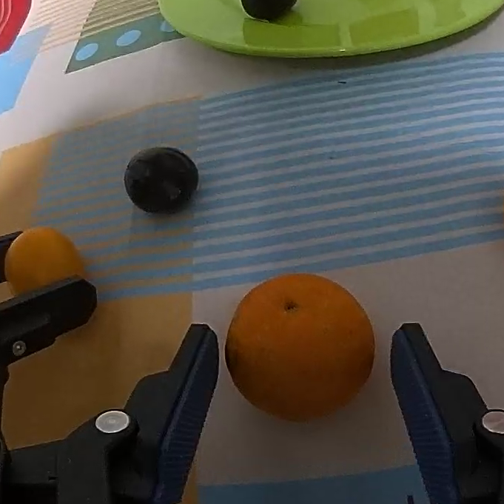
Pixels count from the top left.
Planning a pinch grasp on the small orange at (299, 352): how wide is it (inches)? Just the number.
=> 1.5
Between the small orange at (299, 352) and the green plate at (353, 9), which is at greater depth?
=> green plate
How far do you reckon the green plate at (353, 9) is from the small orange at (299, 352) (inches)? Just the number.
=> 7.4
